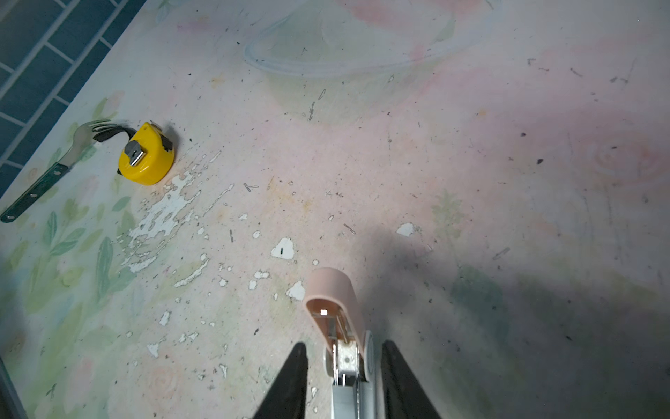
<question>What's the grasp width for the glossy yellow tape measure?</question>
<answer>5.2 centimetres</answer>
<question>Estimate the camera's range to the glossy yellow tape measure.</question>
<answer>25.3 centimetres</answer>
